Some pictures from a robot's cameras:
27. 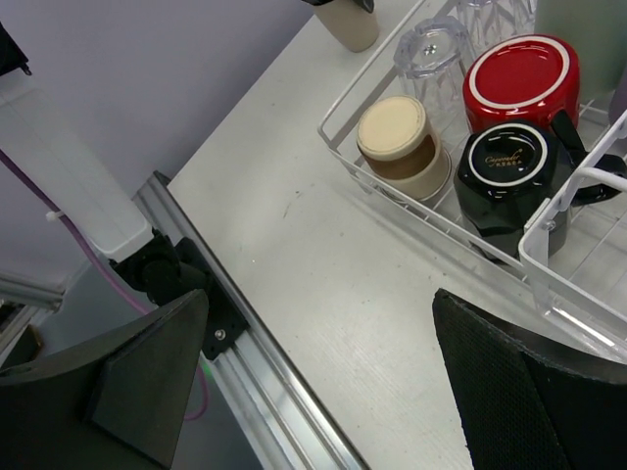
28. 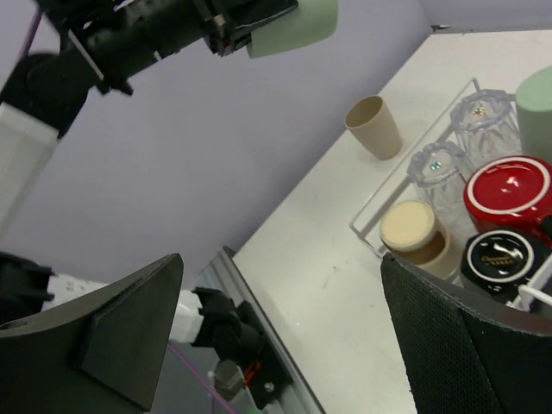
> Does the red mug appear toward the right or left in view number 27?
right
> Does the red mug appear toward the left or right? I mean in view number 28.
right
